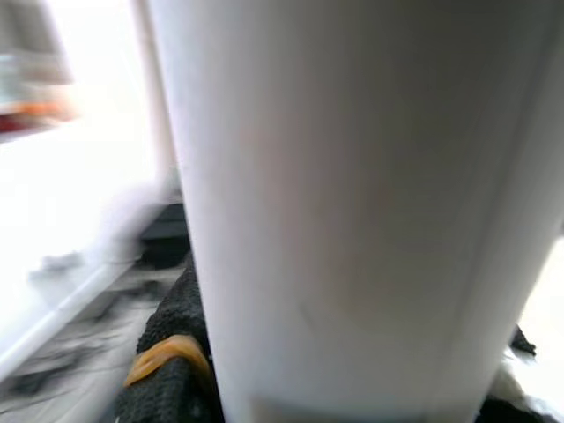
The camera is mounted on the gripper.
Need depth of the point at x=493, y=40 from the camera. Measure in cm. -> about 3.7 cm
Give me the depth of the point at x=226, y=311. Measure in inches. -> about 2.4 in
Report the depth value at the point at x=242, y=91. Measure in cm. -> about 4.3 cm
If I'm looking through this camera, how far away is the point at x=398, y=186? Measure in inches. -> about 1.7 in
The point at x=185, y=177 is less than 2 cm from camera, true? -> no
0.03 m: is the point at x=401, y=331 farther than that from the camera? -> yes
